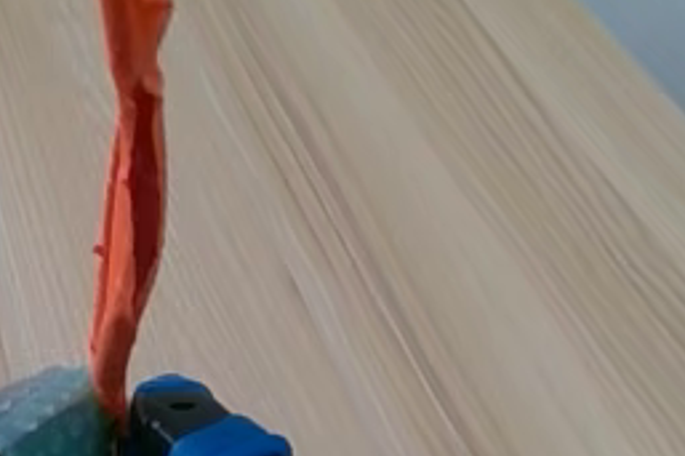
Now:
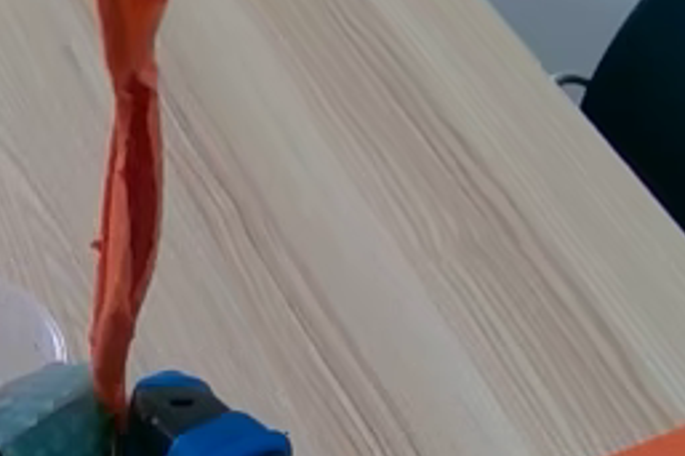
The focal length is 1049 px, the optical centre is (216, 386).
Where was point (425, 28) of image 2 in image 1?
out of view
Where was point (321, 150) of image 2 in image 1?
[607, 431]
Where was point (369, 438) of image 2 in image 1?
out of view
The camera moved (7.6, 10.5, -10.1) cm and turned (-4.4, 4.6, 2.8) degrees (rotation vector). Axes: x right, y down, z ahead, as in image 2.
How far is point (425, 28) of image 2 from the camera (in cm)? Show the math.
Match in image 1: out of view, so can't triangulate
Depth by eye ≈ 62.0 cm
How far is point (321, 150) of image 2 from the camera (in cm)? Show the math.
Match in image 1: (607, 431)
Lens distortion: small
With the camera's turn undone = (607, 431) rotated by (4.4, -4.6, -2.8) degrees = (514, 334)
Parallax in x = 514 − 321 = 193 px
Pixels from centre = 514 − 216 = 298 px
Depth = (focal length × move right − pixels from centre × move ahead) ÷ parallax = (1049 × 7.6 − 298 × (-10.1)) ÷ 193 = (7972.4 − (-3009.8)) ÷ 193 = 10982.2 ÷ 193 = 56.9 cm
